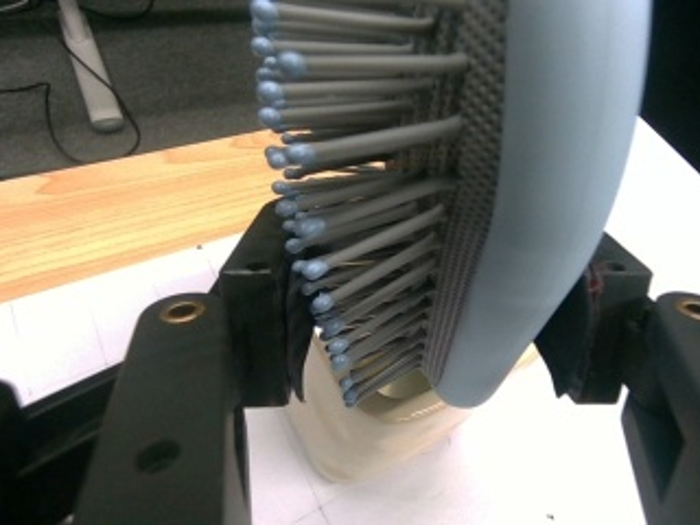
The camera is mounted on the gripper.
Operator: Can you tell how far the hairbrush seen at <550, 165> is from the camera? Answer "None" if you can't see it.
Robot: The depth is 2.3 inches.
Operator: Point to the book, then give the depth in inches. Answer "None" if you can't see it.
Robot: None
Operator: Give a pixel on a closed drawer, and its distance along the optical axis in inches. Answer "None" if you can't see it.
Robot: None
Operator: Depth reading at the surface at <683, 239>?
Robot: Close to 13.4 inches.
